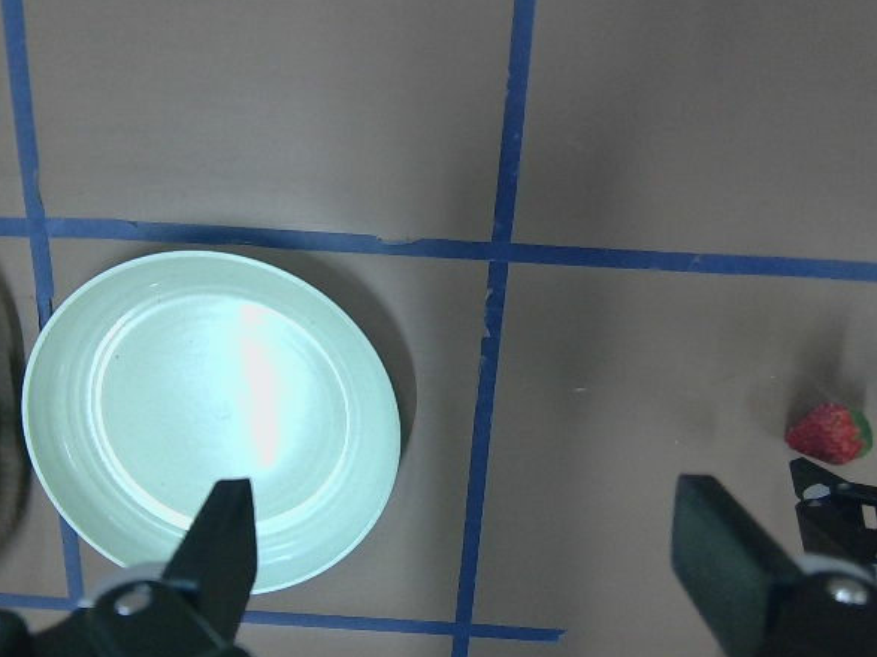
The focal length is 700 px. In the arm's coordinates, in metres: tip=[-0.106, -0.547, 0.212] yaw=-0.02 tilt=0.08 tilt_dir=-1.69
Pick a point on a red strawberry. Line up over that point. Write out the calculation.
Red strawberry: at (834, 433)
Going straight down, the gripper lands at: (445, 287)
Gap right in the picture ≈ 0.198 m
Gap up in the picture ≈ -0.076 m
Picture right, in the arm's axes = (cos(yaw), sin(yaw)) = (cos(-0.02), sin(-0.02)) = (1.000, -0.020)
Picture up, in the arm's axes = (-sin(yaw), cos(yaw)) = (0.020, 1.000)
Move = gap right · picture right + gap up · picture up = 0.198 · (1.000, -0.020) + (-0.076) · (0.020, 1.000) = (0.196, -0.080) m
New position = tip + move = (-0.106, -0.547) + (0.196, -0.080) = (0.090, -0.627) m
Length of the move = √(0.196² + (-0.080)²) = 0.212 m
Already lined up (within 0.02 m)? 0.212 ≥ 0.02, so no
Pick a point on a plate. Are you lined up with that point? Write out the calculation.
Plate: at (193, 369)
Going straight down, the gripper lands at: (445, 287)
Gap right in the picture ≈ -0.135 m
Gap up in the picture ≈ -0.043 m
Picture right, in the arm's axes = (cos(yaw), sin(yaw)) = (cos(-0.02), sin(-0.02)) = (1.000, -0.020)
Picture up, in the arm's axes = (-sin(yaw), cos(yaw)) = (0.020, 1.000)
Move = gap right · picture right + gap up · picture up = -0.135 · (1.000, -0.020) + (-0.043) · (0.020, 1.000) = (-0.136, -0.040) m
New position = tip + move = (-0.106, -0.547) + (-0.136, -0.040) = (-0.242, -0.587) m
Length of the move = √((-0.136)² + (-0.040)²) = 0.142 m
Lined up (within 0.02 m)? 0.142 ≥ 0.02, so no
